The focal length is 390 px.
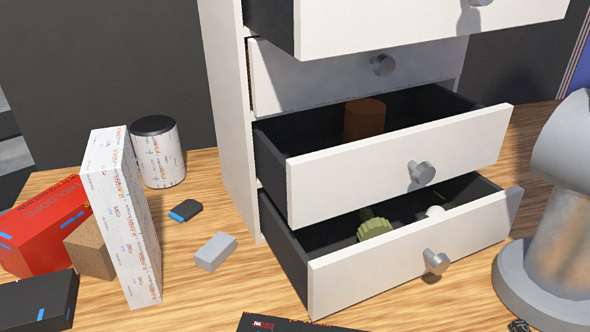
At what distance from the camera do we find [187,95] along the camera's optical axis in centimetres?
77.7

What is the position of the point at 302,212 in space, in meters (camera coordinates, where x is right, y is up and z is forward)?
(0.008, -0.049, 0.416)

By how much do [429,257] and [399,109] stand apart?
270 millimetres

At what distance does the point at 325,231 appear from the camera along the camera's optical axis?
56.0cm

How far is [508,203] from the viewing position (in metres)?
0.50

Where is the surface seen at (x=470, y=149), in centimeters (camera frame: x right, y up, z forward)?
(22.0, 2.0, 49.0)

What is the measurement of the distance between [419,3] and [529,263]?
12.84 inches

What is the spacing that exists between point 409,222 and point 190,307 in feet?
1.06

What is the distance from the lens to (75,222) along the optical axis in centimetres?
51.8

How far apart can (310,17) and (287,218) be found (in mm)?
225

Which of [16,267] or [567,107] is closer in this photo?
[567,107]

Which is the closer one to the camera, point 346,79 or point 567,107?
point 567,107

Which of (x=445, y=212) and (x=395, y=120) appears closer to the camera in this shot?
(x=445, y=212)

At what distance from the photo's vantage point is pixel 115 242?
16.08 inches

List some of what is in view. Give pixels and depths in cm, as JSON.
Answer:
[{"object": "box", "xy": [123, 214], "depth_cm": 39.4}, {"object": "block", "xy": [215, 251], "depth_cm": 51.6}, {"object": "plug", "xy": [186, 210], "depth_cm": 60.9}]

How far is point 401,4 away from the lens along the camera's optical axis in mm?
314

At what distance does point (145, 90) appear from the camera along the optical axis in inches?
29.56

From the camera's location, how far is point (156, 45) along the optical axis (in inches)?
28.09
